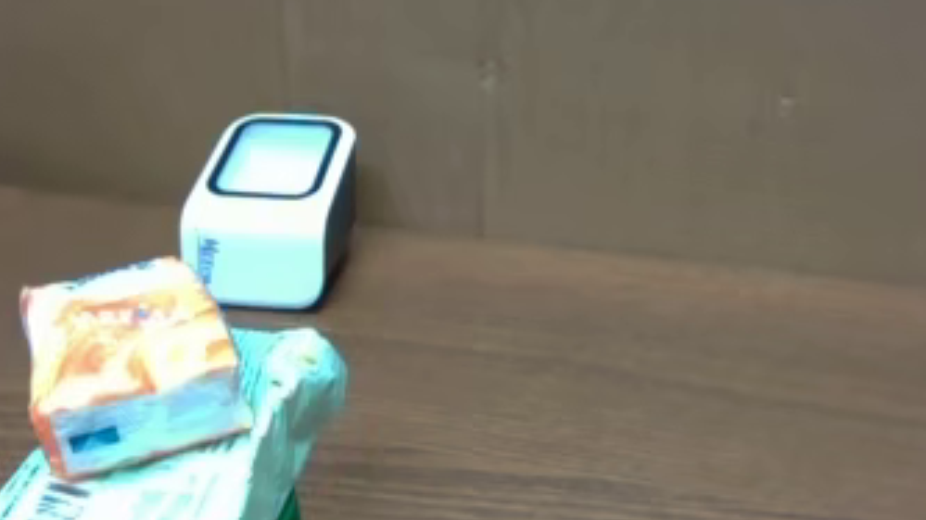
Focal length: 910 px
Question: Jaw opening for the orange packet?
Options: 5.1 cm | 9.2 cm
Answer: 5.1 cm

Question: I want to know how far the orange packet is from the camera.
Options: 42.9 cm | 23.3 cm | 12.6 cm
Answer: 23.3 cm

